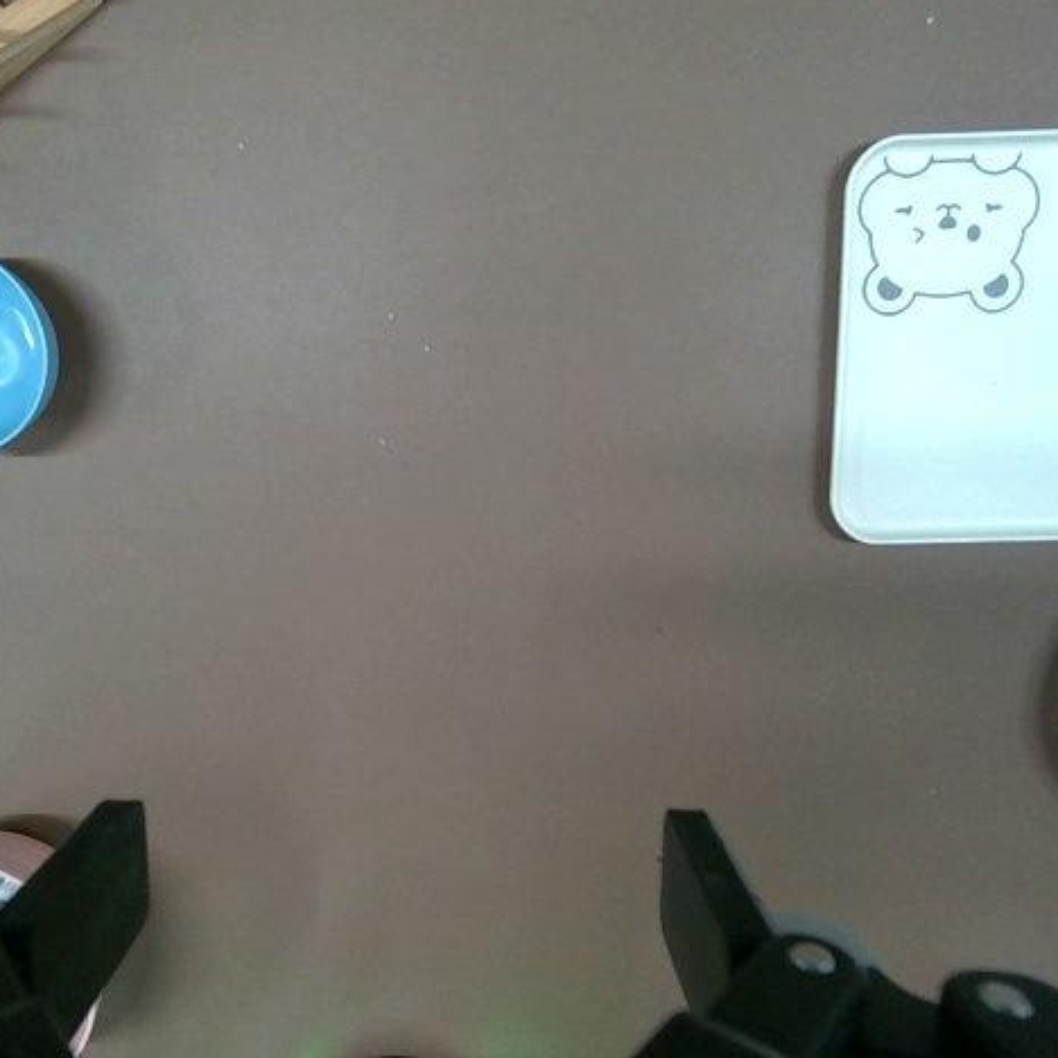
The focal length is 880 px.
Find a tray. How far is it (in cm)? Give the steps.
Pixel: (1009, 256)
Edges: (1003, 134), (1003, 539)
Size in pixels = 539 - 134 = 405 px
True size: about 26.7 cm
Distance from the camera = focal length * true size / size in pixels = 880 * 26.7 / 405 = 58.0 cm
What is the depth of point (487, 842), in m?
0.67
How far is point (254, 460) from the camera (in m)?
0.62
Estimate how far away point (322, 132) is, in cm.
57.6
